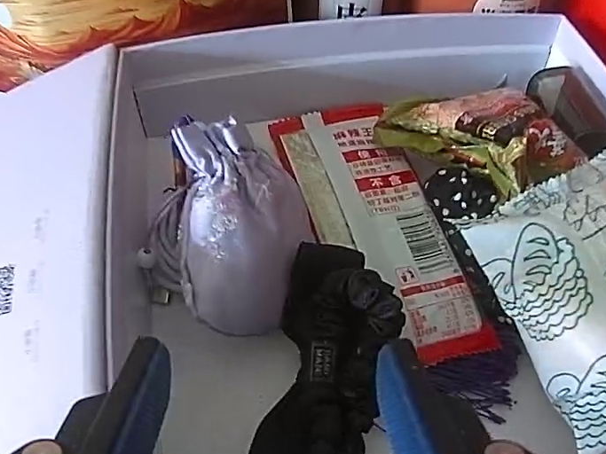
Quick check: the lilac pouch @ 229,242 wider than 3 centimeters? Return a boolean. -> True
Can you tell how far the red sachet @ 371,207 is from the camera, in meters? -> 0.231 meters.
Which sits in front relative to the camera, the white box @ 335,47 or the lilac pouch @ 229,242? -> The lilac pouch is in front.
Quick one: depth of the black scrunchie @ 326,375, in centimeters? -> I'd estimate 17.8 centimeters.
